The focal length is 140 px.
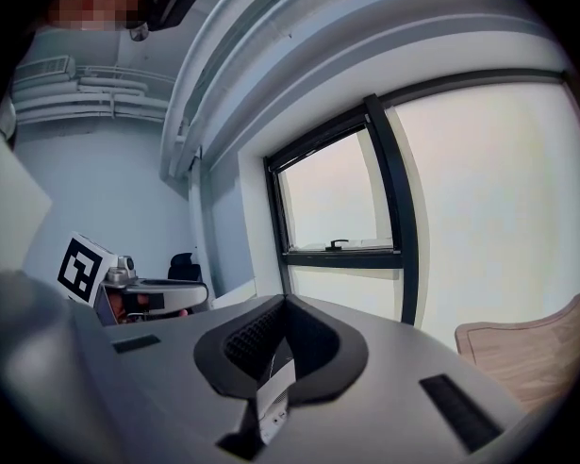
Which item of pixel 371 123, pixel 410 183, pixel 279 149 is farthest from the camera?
pixel 279 149

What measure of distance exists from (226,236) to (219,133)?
92.3 centimetres

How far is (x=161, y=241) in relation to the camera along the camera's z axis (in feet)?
4.356

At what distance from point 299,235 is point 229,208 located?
636 mm

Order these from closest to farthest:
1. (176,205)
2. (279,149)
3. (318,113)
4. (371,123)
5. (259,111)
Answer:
(371,123), (318,113), (259,111), (279,149), (176,205)

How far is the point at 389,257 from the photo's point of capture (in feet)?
2.201

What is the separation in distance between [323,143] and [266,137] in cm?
40.1

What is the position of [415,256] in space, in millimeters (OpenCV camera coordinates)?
(592, 117, 546)

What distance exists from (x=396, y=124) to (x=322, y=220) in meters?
0.762

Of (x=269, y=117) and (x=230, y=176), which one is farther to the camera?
(x=230, y=176)

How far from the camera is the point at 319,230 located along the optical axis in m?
1.023

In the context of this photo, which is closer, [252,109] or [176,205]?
[252,109]

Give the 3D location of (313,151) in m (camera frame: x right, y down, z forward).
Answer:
(0.162, -0.548, 0.886)

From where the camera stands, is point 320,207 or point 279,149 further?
point 279,149

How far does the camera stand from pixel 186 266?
131.5 cm

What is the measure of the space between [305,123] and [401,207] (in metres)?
0.761

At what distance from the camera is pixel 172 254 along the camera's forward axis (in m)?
1.384

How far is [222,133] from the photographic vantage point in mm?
1009

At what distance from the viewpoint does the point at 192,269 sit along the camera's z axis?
1291mm

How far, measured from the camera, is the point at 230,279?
4.323 ft

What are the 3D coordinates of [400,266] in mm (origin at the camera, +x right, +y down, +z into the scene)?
(575, 182, 630)

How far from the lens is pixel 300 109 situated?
2.144 feet

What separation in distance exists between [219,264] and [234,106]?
151.4 centimetres
